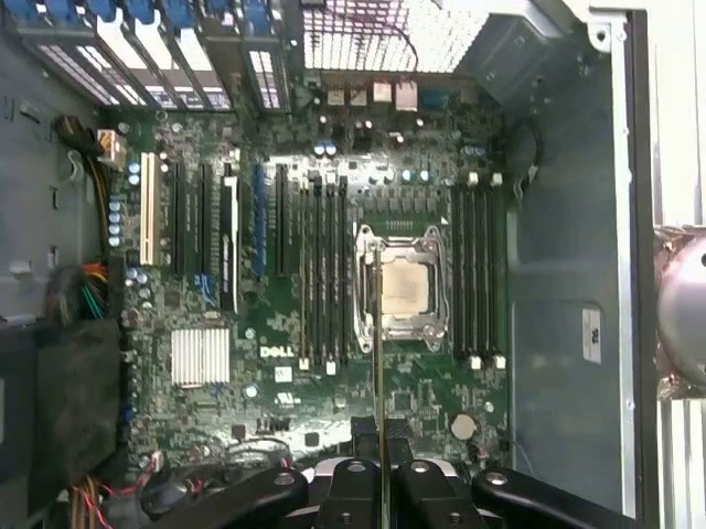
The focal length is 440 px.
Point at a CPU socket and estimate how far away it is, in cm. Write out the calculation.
Location: (413, 297)
Endpoints: (401, 340), (402, 237)
Size in the image = √((402 − 401)² + (340 − 237)²) = 103 px
True size ≈ 8.3 cm
Depth = focal length × true size ÷ size in the image = 440 × 8.3 ÷ 103 = 35.5 cm
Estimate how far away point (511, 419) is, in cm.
36.0
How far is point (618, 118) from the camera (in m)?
0.221
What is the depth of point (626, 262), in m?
0.219
